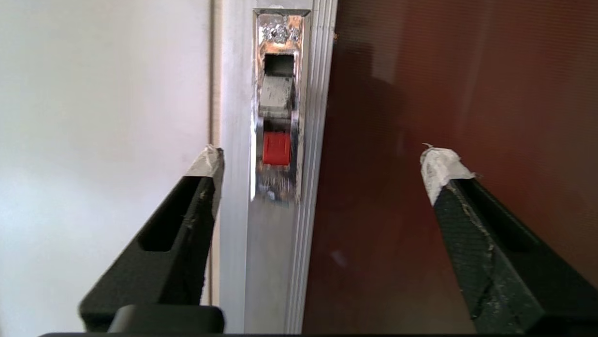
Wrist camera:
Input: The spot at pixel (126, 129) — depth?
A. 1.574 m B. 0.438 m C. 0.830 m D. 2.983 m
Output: B
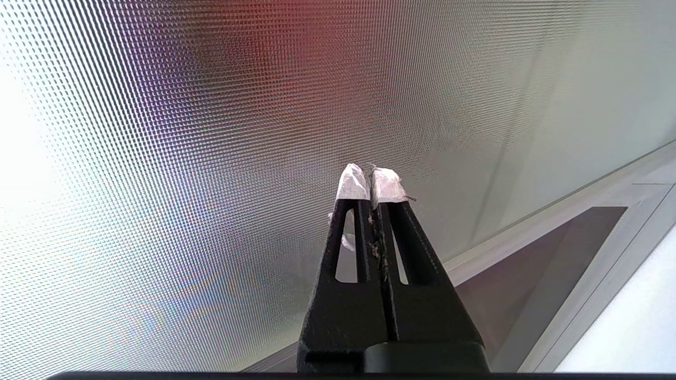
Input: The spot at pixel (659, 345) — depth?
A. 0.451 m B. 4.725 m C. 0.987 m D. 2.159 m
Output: A
